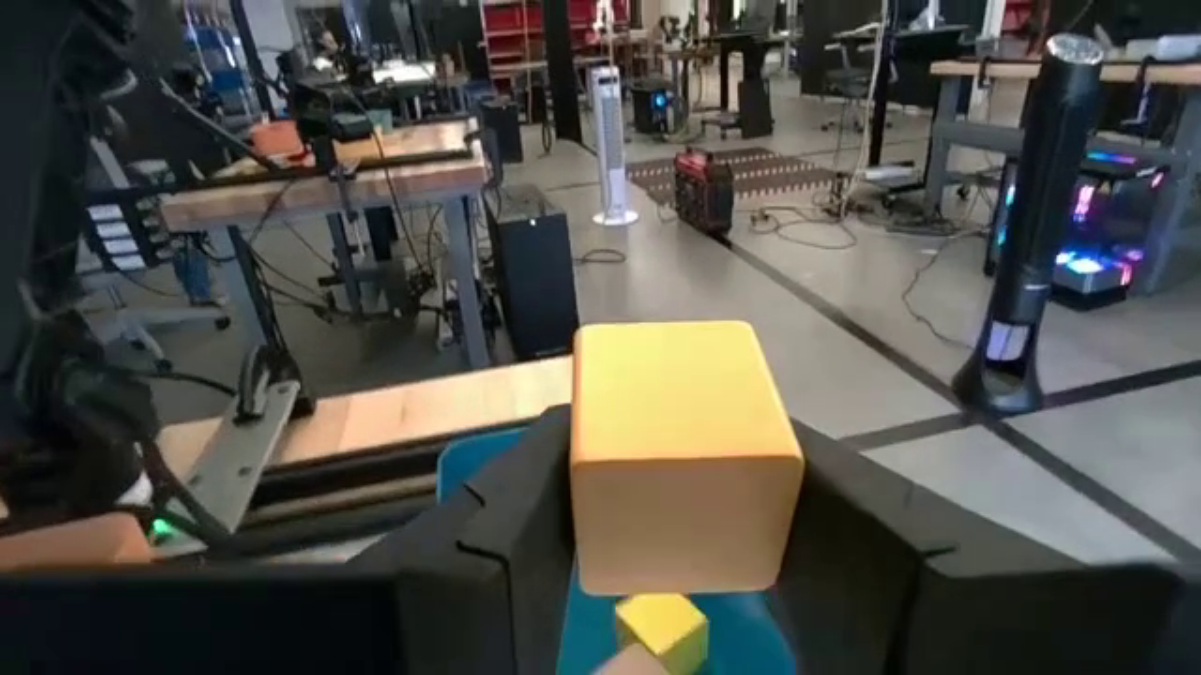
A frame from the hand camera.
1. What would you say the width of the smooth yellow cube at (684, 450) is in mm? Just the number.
31
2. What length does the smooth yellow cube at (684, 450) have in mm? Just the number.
44
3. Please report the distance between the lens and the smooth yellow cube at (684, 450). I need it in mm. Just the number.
81
